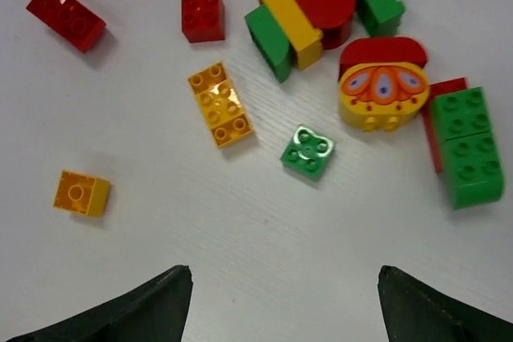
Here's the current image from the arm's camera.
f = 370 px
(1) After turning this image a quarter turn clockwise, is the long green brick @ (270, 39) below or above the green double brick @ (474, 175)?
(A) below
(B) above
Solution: B
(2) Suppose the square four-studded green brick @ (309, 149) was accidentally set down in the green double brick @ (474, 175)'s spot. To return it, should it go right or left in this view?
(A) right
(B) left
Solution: B
